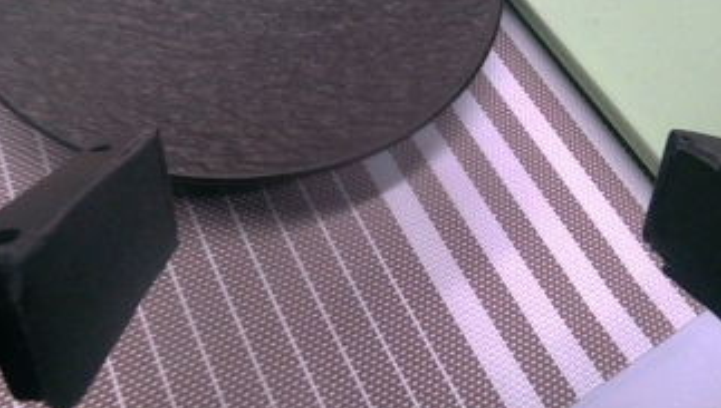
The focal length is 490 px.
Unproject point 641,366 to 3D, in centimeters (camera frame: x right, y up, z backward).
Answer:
(9.5, -5.5, -16.0)

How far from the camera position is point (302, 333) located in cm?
15.5

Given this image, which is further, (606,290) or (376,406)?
(606,290)

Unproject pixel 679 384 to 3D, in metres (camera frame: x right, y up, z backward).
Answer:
(0.107, -0.061, -0.159)

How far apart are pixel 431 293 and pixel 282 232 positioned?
0.06 meters

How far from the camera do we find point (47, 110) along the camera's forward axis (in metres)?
0.16

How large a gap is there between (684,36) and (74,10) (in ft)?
0.87

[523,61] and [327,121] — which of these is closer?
[327,121]

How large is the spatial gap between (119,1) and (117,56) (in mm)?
29

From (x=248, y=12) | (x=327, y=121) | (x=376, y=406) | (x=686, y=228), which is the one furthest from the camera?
(x=248, y=12)

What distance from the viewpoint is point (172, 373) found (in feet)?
0.48

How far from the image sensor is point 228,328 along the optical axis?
154 mm

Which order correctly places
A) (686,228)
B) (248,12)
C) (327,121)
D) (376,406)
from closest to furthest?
(686,228) → (376,406) → (327,121) → (248,12)

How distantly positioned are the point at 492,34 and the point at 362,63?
0.169 feet

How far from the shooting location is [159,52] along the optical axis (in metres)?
0.18

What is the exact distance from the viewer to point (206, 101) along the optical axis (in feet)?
0.57

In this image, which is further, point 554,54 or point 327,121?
point 554,54

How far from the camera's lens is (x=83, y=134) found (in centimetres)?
15.7

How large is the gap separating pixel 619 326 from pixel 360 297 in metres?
0.09

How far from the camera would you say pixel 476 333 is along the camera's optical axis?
0.16 m

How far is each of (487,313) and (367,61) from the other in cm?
10.3

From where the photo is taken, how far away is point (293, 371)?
0.15 m

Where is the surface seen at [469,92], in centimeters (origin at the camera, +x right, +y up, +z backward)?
(4.6, 4.7, -20.0)
